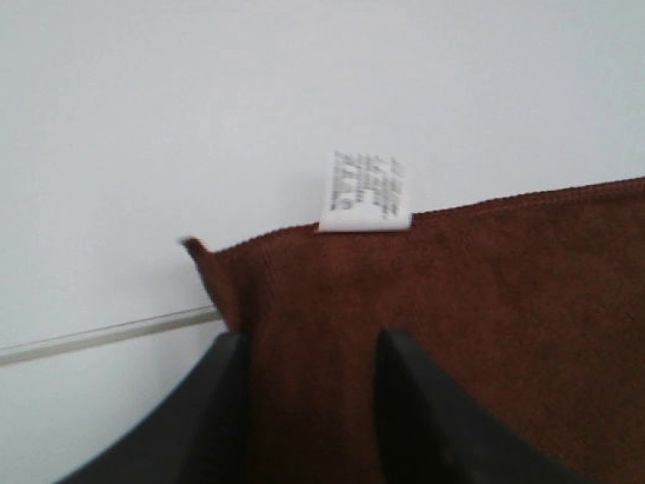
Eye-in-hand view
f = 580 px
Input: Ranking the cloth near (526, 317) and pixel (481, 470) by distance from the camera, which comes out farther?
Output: the cloth near (526, 317)
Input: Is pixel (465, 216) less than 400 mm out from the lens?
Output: yes
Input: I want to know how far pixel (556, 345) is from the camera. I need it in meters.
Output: about 0.171 m
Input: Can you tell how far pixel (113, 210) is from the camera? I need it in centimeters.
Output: about 19.2 cm
